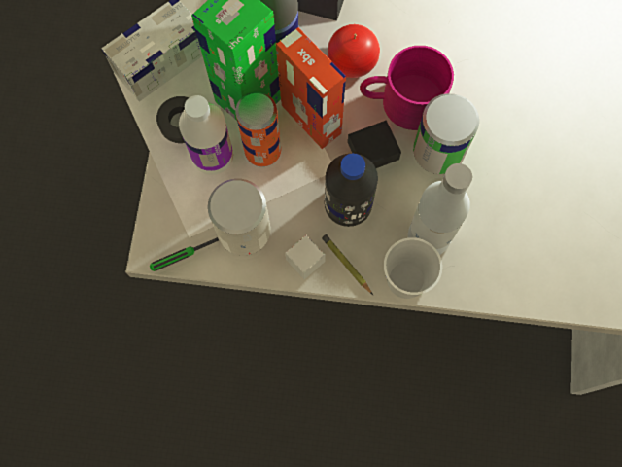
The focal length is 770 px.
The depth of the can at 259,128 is 0.97 m.
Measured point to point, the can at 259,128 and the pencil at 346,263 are 0.22 m apart.
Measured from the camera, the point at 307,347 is 1.66 m away.
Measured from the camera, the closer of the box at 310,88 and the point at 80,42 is the box at 310,88.
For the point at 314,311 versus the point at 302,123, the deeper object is the point at 314,311.
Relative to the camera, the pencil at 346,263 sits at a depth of 1.05 m.
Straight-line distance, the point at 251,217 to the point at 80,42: 1.13 m.
